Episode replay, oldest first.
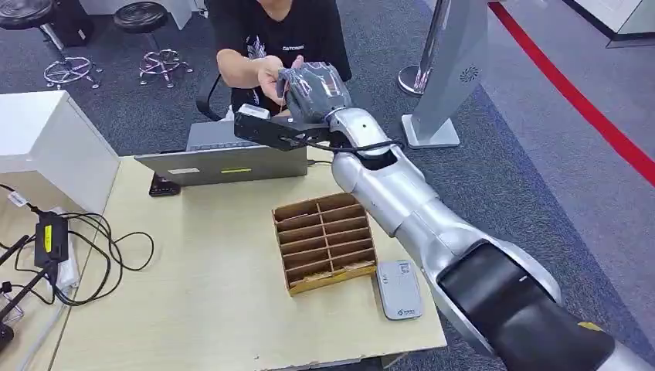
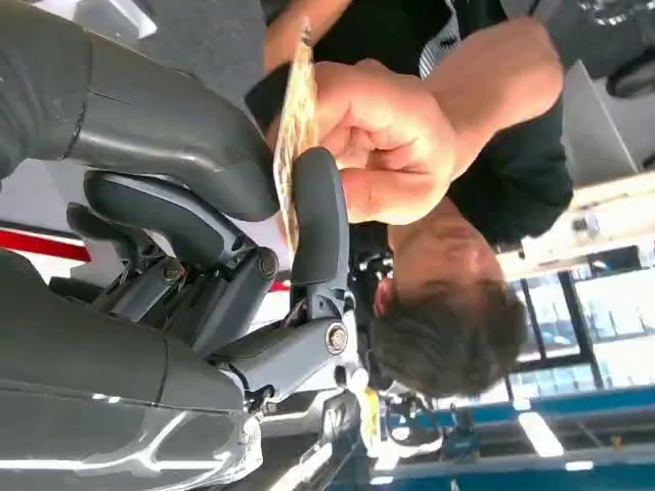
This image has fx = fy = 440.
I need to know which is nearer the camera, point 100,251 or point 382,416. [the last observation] point 100,251
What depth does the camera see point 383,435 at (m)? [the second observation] roughly 2.16 m
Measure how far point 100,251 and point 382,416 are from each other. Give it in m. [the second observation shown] roughly 1.53 m
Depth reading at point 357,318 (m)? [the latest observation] roughly 2.05 m
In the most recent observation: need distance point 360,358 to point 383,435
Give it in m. roughly 0.47 m
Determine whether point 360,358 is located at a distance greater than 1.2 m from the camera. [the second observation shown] yes
